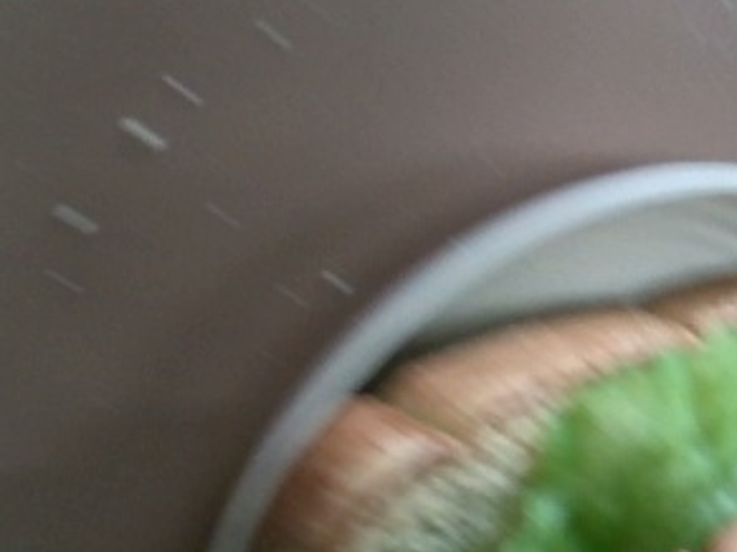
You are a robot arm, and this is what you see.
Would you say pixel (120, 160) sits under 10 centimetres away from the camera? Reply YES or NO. NO
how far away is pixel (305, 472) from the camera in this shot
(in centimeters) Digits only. 18.4
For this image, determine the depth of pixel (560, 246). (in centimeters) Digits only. 21.0
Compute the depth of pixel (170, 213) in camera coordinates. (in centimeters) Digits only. 18.2
